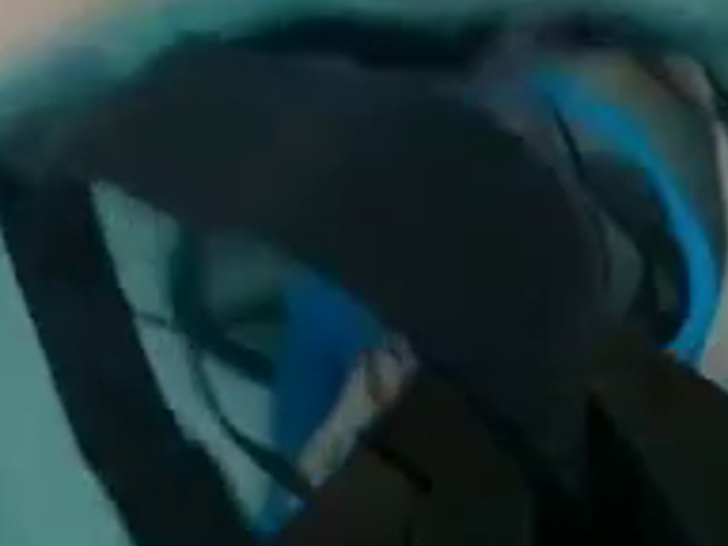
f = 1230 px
What's the distance from my viewpoint to the spot at (1, 544) in millimetres?
=> 281 mm
How far is the spot at (544, 54) away from the spot at (271, 286) in millimetres?
=> 72 mm
Estimate the true distance between the spot at (627, 39) and the spot at (134, 236). In millimetres, please.
=> 111 mm
So which is further, the spot at (134, 236) or the spot at (563, 331)?
=> The spot at (134, 236)
Distance, the spot at (563, 331) to the spot at (1, 544) in millimetres?
=> 214 mm
Quick sanity check: the spot at (384, 36) more than 100 mm out from the camera? (yes/no)
=> Yes
Check whether the distance from the camera to the spot at (544, 54) is below 470 mm. (yes/no)
=> Yes
